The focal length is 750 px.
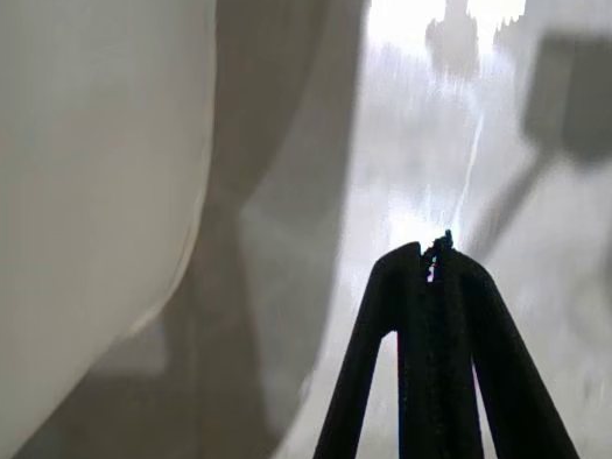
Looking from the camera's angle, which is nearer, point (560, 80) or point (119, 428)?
point (560, 80)

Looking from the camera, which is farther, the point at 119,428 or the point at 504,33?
the point at 119,428

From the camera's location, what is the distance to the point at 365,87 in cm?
42.8

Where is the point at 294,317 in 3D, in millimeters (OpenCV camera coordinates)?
(-7, 58, 488)

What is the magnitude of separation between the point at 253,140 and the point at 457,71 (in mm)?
126

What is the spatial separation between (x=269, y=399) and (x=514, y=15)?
0.29m

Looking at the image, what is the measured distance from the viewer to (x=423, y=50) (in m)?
0.41

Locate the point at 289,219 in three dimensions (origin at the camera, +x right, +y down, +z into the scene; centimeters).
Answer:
(-0.9, -0.5, 46.6)

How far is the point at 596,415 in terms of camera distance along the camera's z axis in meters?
0.45

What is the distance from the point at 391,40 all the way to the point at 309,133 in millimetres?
71

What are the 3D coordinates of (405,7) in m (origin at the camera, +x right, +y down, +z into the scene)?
(0.053, -0.117, 0.408)

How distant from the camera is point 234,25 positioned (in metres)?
0.43

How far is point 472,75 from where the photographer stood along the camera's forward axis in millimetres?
409

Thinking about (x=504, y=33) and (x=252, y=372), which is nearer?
(x=504, y=33)

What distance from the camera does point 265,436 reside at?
0.53m

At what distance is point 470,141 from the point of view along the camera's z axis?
42.1cm

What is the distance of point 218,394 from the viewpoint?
52.5cm

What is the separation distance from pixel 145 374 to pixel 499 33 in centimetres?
33.0

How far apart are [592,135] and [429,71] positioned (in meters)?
0.10

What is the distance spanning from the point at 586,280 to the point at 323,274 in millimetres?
159

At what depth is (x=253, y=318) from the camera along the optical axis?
49.7 centimetres
